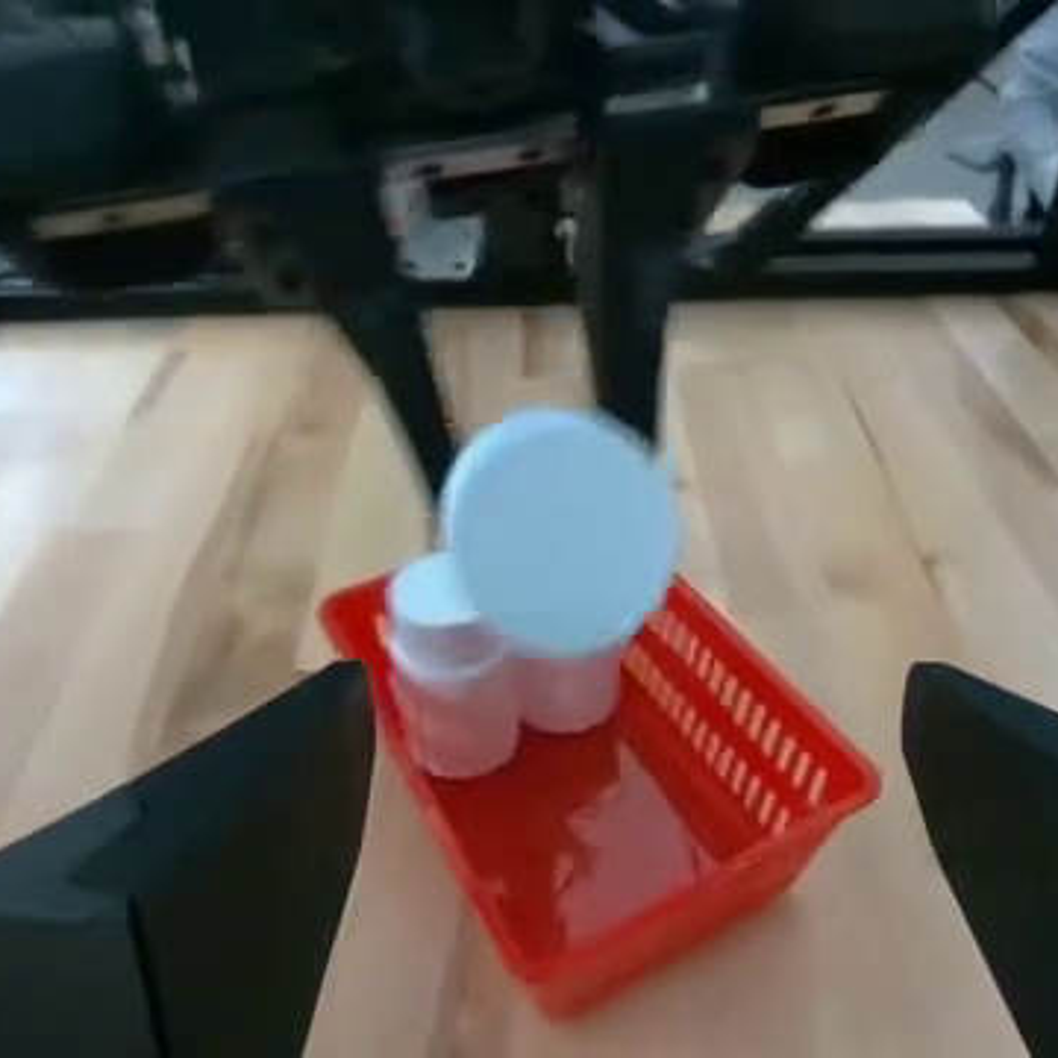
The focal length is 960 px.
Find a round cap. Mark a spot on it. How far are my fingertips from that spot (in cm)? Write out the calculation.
Where the fingertips would meet: at (645, 704), depth ≈ 11.0 cm
Round cap: at (559, 504), depth ≈ 14.5 cm
Forward = object depth - fingertip depth = 14.5 - 11.0 = 3.5 cm
Right of the fingertips ≈ -1.0 cm
Down from the fingertips ≈ -2.4 cm
Total distance = sqrt(forward^2 + right^2 + down^2) = sqrt(3.5^2 + (-1.0)^2 + (-2.4)^2) = 4.4 cm
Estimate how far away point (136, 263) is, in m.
0.199
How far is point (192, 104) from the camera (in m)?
0.165
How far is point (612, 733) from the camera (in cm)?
35.0
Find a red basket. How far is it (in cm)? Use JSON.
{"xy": [650, 824], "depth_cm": 32.0}
